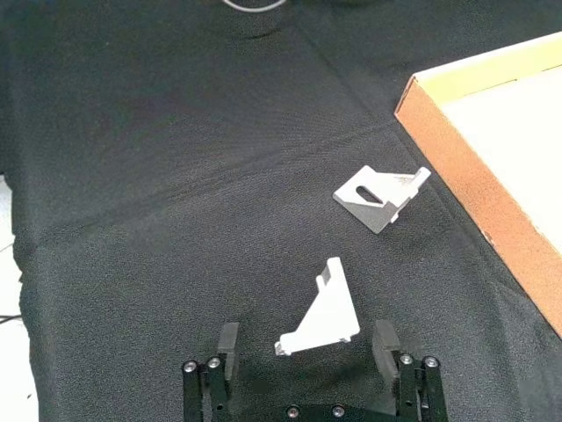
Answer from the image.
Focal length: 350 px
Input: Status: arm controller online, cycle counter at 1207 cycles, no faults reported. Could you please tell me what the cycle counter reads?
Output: 1207 cycles
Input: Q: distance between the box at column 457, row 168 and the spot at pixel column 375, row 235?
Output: 0.074 meters.
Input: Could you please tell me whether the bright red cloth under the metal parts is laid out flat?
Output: The cloth is actually black, and mostly flat.
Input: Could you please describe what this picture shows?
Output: Two silver-grey angled brackets lie on a dark cloth near the gripper's jaws, with part of an open cardboard box on the right.
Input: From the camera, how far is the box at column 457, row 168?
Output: 0.236 meters.
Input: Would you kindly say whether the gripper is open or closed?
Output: It is open.
